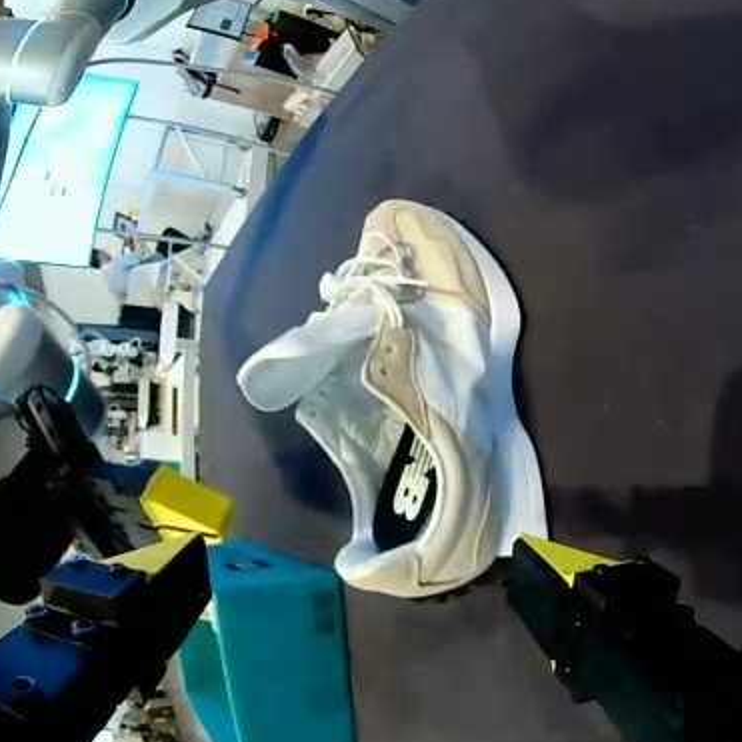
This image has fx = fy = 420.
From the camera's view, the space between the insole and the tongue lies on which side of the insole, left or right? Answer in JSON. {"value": "left"}
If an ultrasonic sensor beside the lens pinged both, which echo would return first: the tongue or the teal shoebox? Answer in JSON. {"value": "the tongue"}
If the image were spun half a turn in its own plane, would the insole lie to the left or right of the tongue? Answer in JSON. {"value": "left"}
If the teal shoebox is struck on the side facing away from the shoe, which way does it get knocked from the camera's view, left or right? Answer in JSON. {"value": "right"}
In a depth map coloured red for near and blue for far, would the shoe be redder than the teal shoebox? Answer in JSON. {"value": "yes"}
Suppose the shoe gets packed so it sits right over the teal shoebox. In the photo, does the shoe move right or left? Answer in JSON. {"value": "left"}
